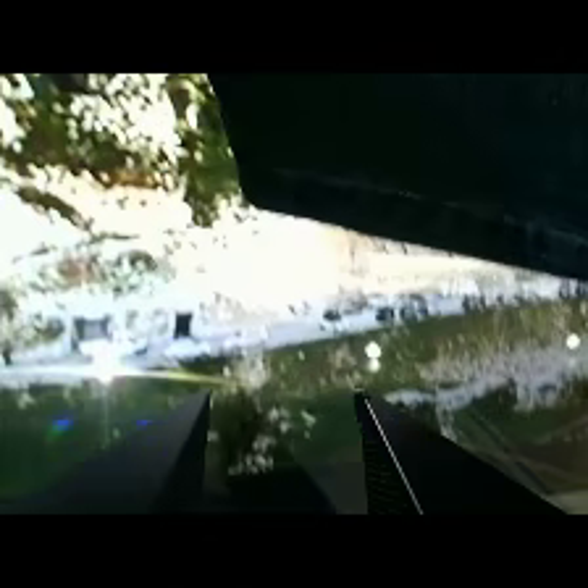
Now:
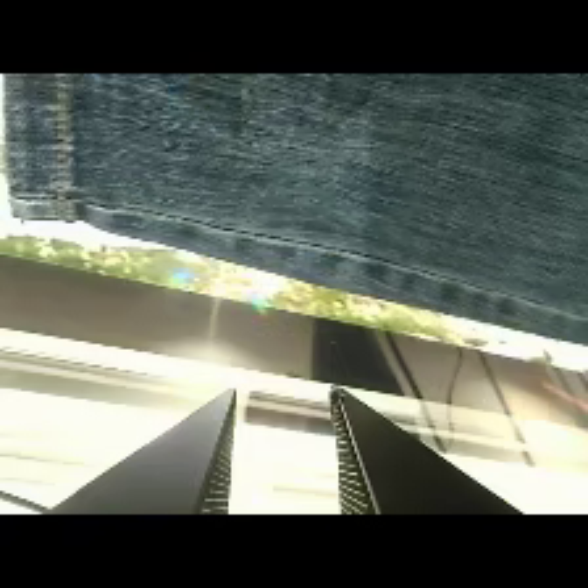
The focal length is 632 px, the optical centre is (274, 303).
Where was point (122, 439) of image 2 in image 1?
out of view
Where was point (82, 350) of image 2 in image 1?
out of view
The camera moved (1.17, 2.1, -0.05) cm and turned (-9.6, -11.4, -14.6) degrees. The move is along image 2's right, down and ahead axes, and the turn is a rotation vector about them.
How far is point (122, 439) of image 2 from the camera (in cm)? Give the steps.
In image 1: out of view, so can't triangulate
Depth ≈ 31.9 cm
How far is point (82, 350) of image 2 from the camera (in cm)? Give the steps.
In image 1: out of view, so can't triangulate
Depth ≈ 28.2 cm
